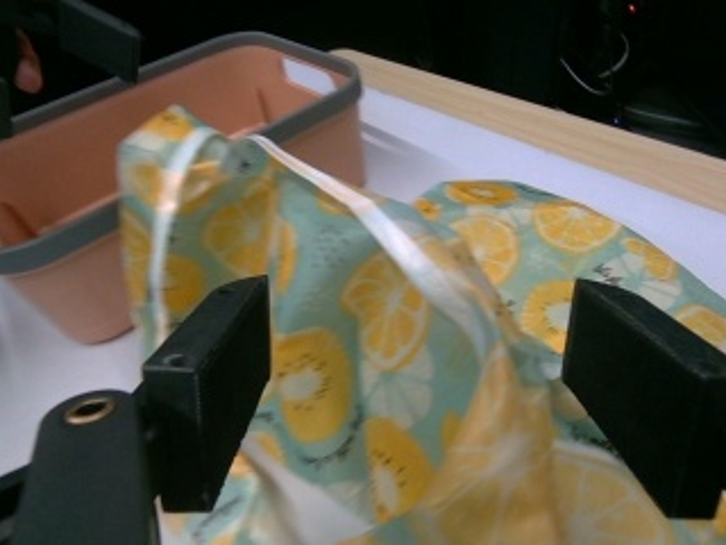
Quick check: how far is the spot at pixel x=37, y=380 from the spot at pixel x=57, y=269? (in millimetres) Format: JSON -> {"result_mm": 87}
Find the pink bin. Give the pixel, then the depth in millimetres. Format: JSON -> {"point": [60, 244], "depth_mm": 263}
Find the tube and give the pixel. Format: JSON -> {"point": null}
